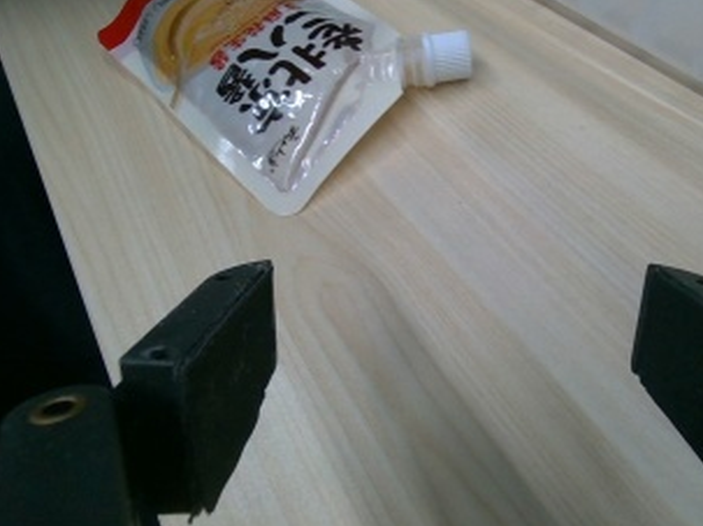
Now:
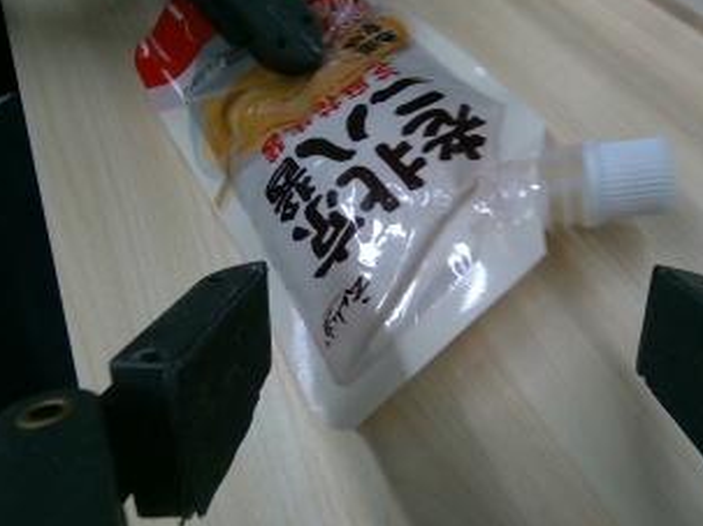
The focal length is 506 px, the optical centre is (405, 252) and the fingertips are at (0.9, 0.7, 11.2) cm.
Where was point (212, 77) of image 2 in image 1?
[153, 20]
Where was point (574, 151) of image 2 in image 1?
[417, 40]
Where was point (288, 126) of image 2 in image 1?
[226, 41]
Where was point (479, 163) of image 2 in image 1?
[360, 52]
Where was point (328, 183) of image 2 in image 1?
[263, 74]
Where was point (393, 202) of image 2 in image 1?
[307, 78]
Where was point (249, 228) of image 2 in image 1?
[203, 116]
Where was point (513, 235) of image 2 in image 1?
[383, 87]
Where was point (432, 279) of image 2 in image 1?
[336, 116]
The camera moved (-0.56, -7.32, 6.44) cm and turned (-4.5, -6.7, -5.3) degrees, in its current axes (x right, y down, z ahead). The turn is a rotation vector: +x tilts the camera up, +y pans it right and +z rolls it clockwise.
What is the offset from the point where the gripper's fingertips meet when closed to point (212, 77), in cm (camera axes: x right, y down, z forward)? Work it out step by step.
Same point in image 1: (153, 20)
Lens distortion: small
Without the rotation = (153, 20) rotated by (4.5, 6.7, 5.3) degrees = (238, -37)
Shift in y = -37 - 77 = -114 px
Pixels from centre = -37 - 252 = -289 px
Depth = (focal length × move down - pixels from centre × move ahead) / shift = (506 × (-7.32) - (-289) × 6.44) / (-114) = (-3703.92 - (-1861.16)) / (-114) = -1842.76 / (-114) = 16.2 cm
Right of the camera = (x - centre x) × depth / focal length = (212 - 405) × 16.2 / 506 = -6.2 cm
Down from the camera = (y - centre y) × depth / focal length = (77 - 252) × 16.2 / 506 = -5.6 cm
From the fingertips = (right, down, depth) - fingertips = (-6.2, -5.6, 16.2) - (0.9, 0.7, 11.2) = (-7.1, -6.3, 5.0) cm
Between the fingers? no
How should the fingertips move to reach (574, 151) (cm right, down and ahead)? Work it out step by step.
Same point in image 1: (417, 40)
Lens distortion: small
Without the rotation = (417, 40) rotated by (4.5, 6.7, 5.3) degrees = (501, -6)
Shift in y = -6 - 151 = -157 px
Pixels from centre = -6 - 252 = -258 px
Depth = (focal length × move down - pixels from centre × move ahead) / shift = (506 × (-7.32) - (-258) × 6.44) / (-157) = (-3703.92 - (-1661.52)) / (-157) = -2042.4 / (-157) = 13.0 cm
Right of the camera = (x - centre x) × depth / focal length = (574 - 405) × 13.0 / 506 = 4.3 cm
Down from the camera = (y - centre y) × depth / focal length = (151 - 252) × 13.0 / 506 = -2.6 cm
From the fingertips = (right, down, depth) - fingertips = (4.3, -2.6, 13.0) - (0.9, 0.7, 11.2) = (3.4, -3.3, 1.8) cm
Between the fingers? no
